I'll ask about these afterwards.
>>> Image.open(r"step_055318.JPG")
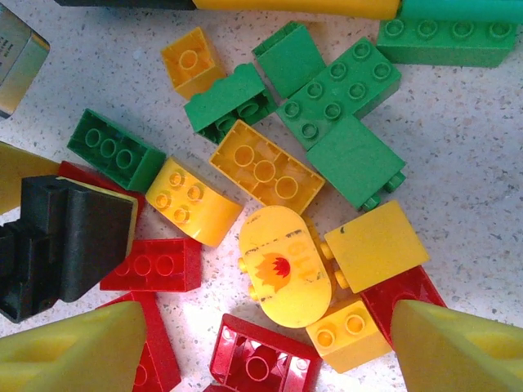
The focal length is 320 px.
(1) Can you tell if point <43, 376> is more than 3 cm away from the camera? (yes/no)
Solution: yes
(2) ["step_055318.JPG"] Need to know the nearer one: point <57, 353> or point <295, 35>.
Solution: point <57, 353>
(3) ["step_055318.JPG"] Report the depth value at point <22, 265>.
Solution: about 13.9 cm
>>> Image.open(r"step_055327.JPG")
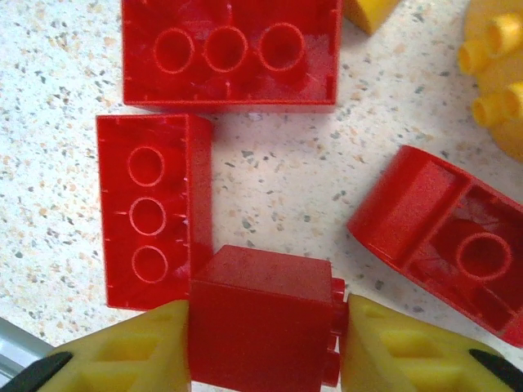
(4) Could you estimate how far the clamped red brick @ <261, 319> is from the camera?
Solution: about 8.3 cm
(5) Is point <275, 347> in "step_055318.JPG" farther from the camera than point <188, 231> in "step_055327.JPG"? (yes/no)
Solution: yes
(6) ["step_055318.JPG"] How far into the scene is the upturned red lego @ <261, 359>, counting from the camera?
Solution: about 17.2 cm
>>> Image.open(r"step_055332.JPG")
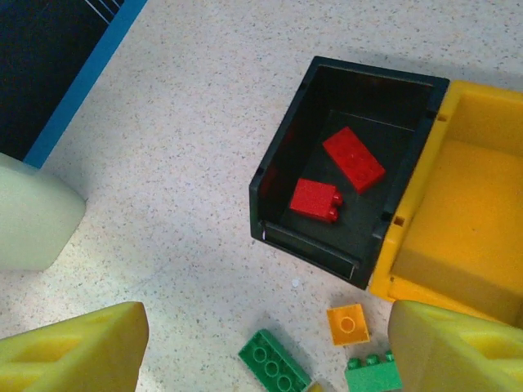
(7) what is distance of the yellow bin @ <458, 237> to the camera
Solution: about 28.4 cm
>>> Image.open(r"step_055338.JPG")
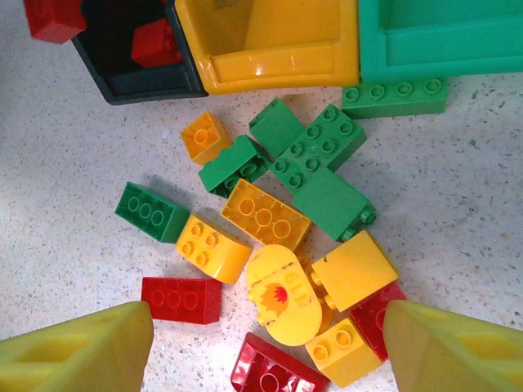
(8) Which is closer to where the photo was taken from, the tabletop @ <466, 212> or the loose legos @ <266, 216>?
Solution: the tabletop
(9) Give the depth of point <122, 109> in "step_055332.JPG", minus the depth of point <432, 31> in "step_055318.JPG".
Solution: 32.6 cm
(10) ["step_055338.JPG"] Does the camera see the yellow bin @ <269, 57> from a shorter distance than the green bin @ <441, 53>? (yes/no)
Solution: no
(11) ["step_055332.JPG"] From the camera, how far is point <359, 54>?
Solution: about 37.6 cm
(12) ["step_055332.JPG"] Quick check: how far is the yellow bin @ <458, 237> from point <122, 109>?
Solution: about 47.3 cm
